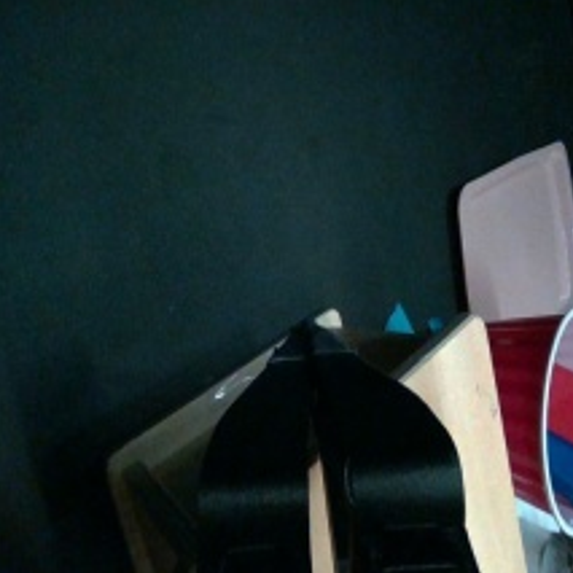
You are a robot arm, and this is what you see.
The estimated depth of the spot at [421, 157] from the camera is 0.34m.
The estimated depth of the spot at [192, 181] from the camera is 0.23m.
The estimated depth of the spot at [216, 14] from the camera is 0.24m.
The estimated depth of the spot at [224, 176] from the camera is 0.25m.
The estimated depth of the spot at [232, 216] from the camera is 0.25m.
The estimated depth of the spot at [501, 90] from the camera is 0.41m.
